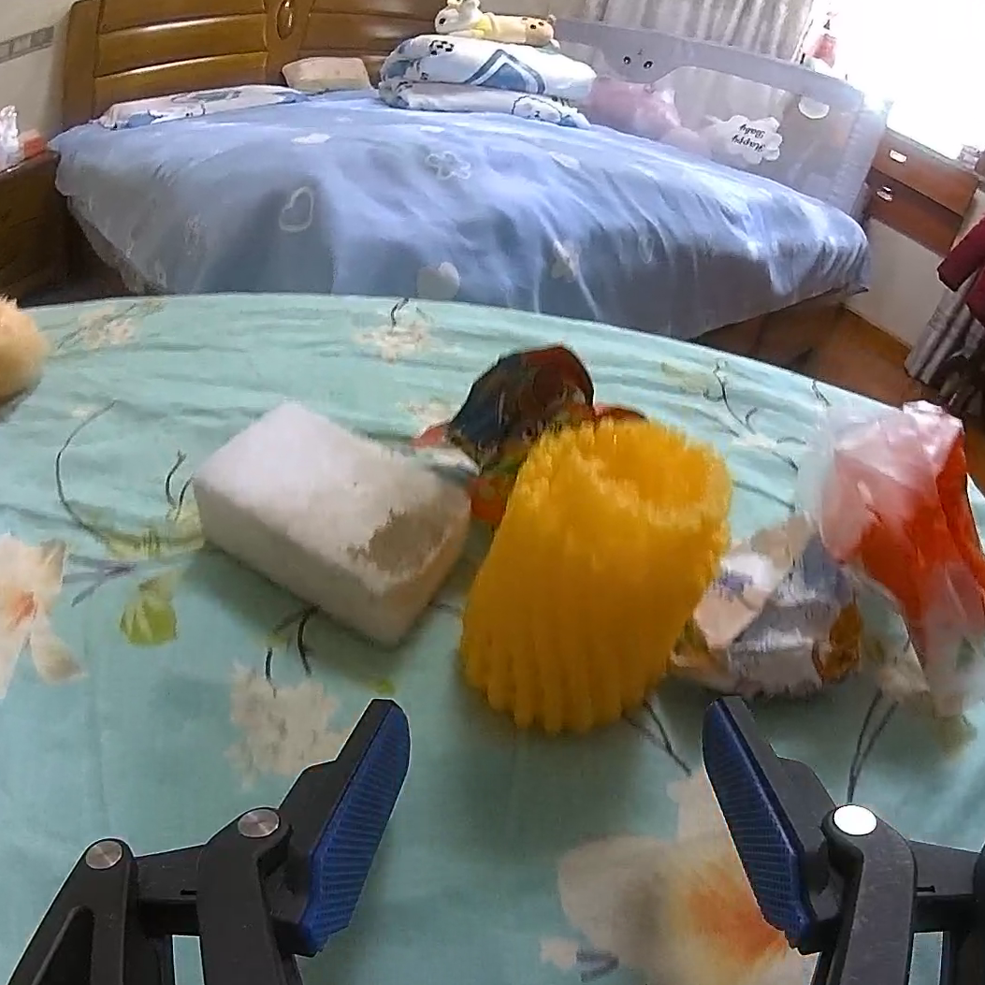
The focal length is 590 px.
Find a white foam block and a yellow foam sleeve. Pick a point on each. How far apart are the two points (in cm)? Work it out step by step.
White foam block: pixel (333, 528), depth ≈ 15.9 cm
Yellow foam sleeve: pixel (595, 575), depth ≈ 12.3 cm
Difference across the image ≈ 7.3 cm
Depth difference = 15.9 - 12.3 = 3.6 cm
Total distance = √(difference across the image² + depth difference²) = √(7.3² + 3.6²) = 8.1 cm
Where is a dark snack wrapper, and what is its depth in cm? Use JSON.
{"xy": [525, 407], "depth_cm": 17.8}
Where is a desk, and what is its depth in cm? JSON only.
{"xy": [80, 762], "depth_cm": 11.7}
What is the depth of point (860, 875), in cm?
6.2
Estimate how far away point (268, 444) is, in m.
0.17
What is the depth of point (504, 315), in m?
0.33
